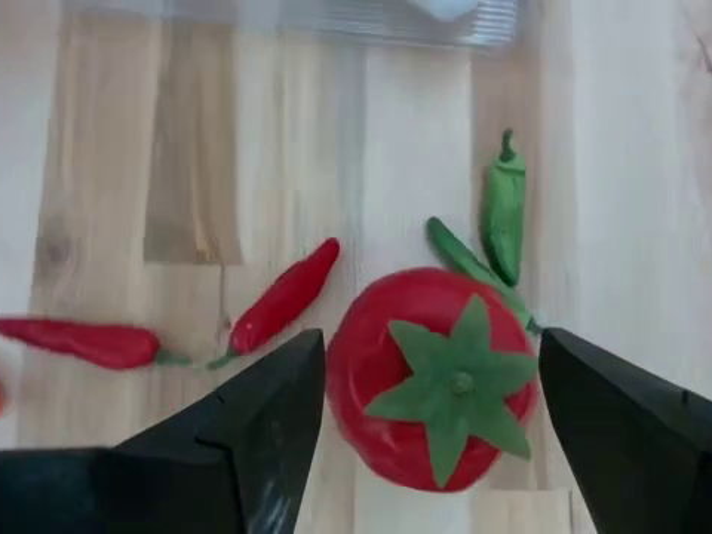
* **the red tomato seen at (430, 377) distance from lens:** 4.5 inches
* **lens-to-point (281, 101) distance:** 8.0 inches
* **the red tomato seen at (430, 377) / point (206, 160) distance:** 5.4 inches
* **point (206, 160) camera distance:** 8.0 inches
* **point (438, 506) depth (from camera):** 7.0 inches
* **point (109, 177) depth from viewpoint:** 8.0 inches
